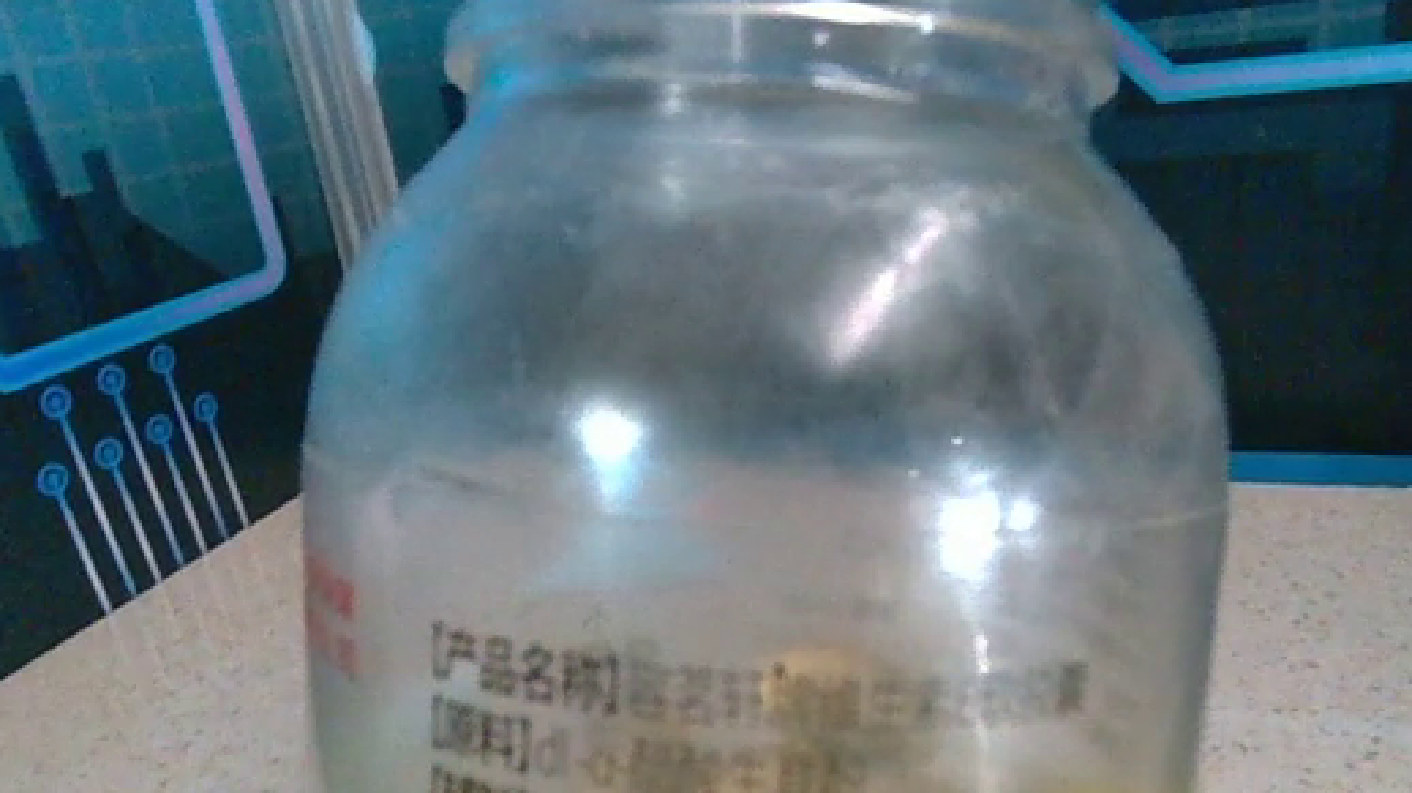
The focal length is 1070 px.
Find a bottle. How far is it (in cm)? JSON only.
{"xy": [764, 470], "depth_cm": 4.7}
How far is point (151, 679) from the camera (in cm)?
53.6
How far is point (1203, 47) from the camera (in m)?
0.557
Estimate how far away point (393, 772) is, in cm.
5.2
